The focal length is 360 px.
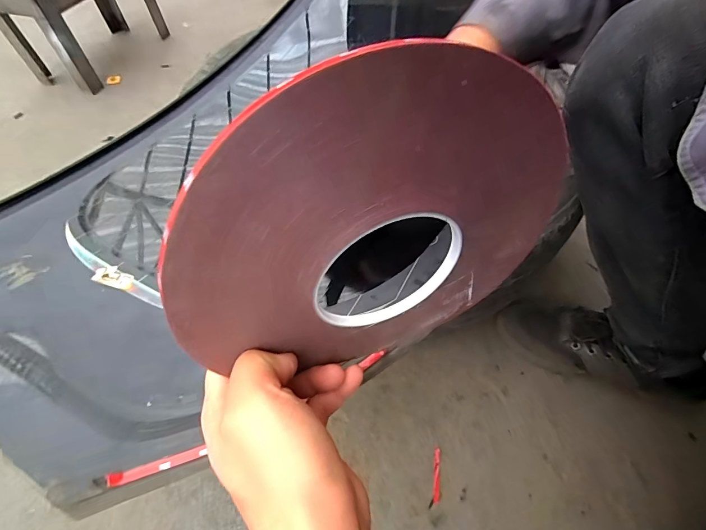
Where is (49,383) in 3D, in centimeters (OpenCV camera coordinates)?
(-20.1, 7.8, 24.0)

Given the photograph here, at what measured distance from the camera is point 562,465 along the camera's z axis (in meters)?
0.45

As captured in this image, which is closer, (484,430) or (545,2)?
(545,2)

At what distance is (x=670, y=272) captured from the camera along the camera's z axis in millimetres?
309

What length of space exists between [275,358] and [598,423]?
501 mm

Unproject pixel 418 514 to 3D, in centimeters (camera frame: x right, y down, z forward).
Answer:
(7.7, 29.3, 42.6)

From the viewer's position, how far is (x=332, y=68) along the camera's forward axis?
4.22 inches

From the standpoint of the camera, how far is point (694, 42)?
0.706 feet

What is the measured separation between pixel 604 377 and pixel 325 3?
80.4 centimetres

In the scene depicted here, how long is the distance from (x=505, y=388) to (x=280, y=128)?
19.77 inches

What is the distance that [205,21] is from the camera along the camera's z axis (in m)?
1.06

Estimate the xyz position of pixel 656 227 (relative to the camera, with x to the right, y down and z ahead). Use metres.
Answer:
(0.242, -0.030, 0.289)

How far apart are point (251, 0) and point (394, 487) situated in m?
1.34

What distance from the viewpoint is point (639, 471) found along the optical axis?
0.45 meters

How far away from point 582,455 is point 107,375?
53.2 centimetres

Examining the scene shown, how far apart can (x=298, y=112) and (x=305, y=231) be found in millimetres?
44

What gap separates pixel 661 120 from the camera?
236mm

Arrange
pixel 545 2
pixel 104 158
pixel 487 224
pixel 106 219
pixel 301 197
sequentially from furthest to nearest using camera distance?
1. pixel 104 158
2. pixel 106 219
3. pixel 545 2
4. pixel 487 224
5. pixel 301 197

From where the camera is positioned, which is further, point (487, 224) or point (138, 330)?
point (138, 330)

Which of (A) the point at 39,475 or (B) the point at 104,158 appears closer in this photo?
(A) the point at 39,475

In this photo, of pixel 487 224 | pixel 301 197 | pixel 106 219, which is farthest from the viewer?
pixel 106 219

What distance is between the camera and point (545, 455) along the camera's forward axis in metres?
0.46

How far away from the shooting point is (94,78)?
87.7cm
